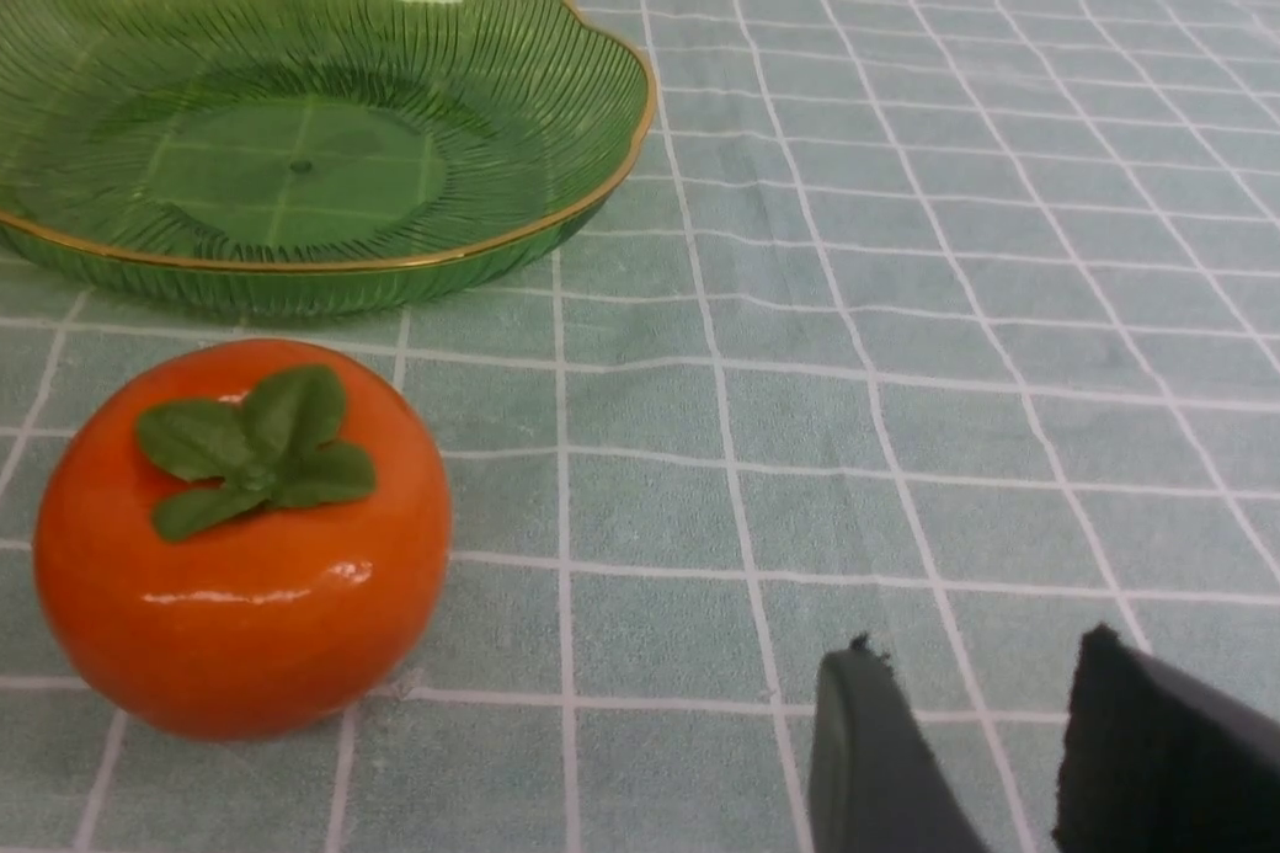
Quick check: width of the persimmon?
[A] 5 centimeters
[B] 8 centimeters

[B] 8 centimeters

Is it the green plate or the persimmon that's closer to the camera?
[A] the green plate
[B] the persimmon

[B] the persimmon

